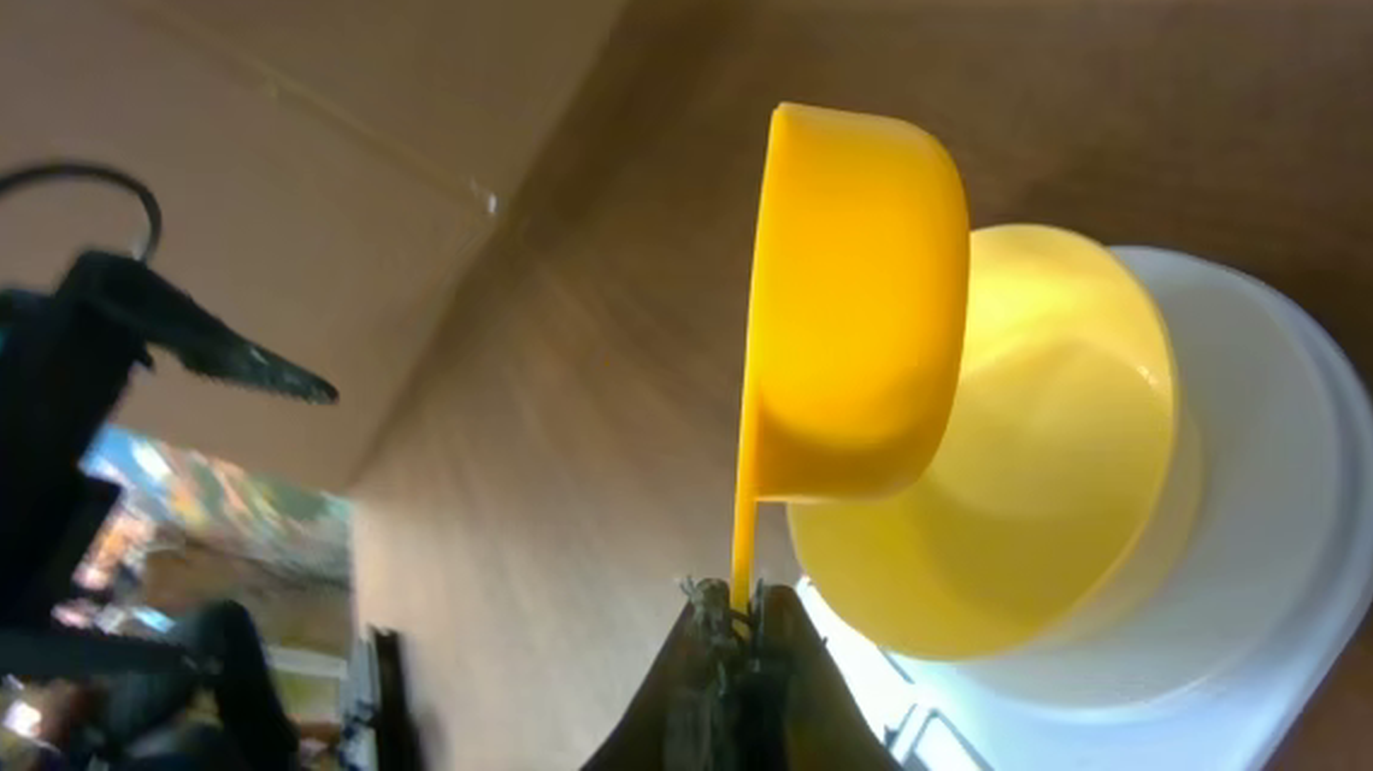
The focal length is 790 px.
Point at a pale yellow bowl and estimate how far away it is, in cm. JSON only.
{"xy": [991, 562], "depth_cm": 22.8}
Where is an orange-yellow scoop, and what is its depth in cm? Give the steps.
Location: (856, 309)
Edges: (748, 355), (957, 371)
Apparent span = sqrt((957 - 748)^2 + (371 - 355)^2) = 210 px
Real span: about 2.7 cm
Depth = focal length * real span / apparent span = 790 * 2.7 / 210 = 10.2 cm
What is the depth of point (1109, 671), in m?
0.198
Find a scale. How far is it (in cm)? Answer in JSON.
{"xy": [1174, 695], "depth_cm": 18.7}
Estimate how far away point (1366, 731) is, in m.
0.186
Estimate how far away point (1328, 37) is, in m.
0.265
